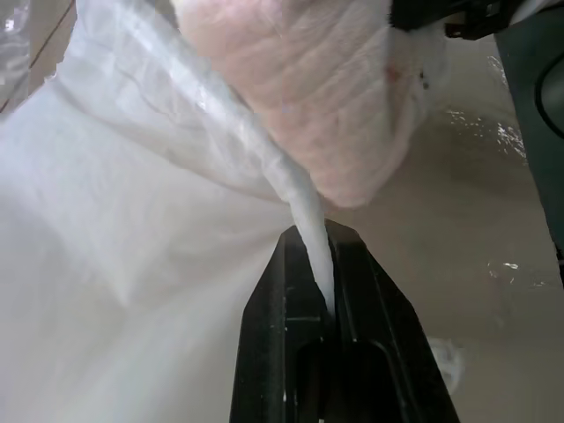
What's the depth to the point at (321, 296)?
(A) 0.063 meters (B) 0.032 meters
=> A
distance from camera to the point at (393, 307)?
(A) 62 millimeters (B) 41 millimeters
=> A
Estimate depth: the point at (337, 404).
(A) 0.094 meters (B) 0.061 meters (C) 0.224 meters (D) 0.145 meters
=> B
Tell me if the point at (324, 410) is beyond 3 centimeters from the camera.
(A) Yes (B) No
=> A
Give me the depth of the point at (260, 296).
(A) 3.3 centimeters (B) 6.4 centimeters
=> B
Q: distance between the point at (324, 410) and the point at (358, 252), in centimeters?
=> 2.9 centimeters
